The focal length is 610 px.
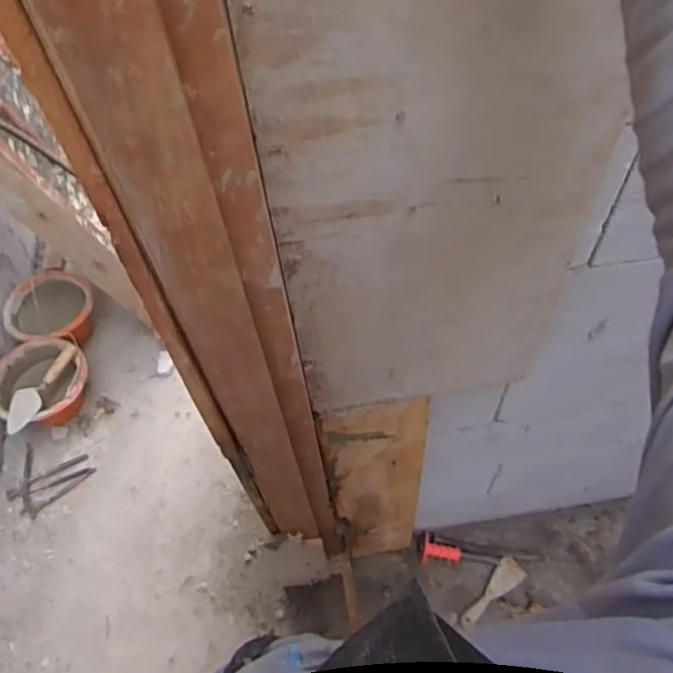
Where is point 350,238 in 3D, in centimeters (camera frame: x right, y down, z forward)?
(1.4, -9.5, 58.7)

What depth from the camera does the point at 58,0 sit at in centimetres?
33.6

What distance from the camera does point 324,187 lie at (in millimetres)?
531

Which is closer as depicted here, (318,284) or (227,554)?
(318,284)

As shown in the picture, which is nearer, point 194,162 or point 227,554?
point 194,162

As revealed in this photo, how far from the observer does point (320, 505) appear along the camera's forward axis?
1.12 m

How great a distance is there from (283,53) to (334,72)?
4.0 cm

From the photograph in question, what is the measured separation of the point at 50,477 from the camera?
170.0cm

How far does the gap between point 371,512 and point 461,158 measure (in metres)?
0.89

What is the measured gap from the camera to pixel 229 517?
5.382 ft

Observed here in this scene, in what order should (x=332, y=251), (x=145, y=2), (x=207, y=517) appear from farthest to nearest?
(x=207, y=517) > (x=332, y=251) > (x=145, y=2)

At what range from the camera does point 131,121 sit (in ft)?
1.32

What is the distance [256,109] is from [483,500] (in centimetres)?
115.8

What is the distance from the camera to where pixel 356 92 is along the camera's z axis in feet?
1.49

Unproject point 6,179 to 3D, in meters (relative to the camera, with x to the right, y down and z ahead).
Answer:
(-0.760, -0.362, 1.397)

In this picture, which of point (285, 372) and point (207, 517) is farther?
point (207, 517)

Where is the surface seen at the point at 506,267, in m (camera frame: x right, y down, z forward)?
(0.183, -0.074, 0.653)

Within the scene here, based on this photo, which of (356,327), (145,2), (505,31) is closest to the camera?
(145,2)

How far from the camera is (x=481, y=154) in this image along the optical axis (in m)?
0.52

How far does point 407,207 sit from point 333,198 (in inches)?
2.83

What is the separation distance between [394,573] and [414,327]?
100.5 centimetres

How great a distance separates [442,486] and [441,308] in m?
0.83

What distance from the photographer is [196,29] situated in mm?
367
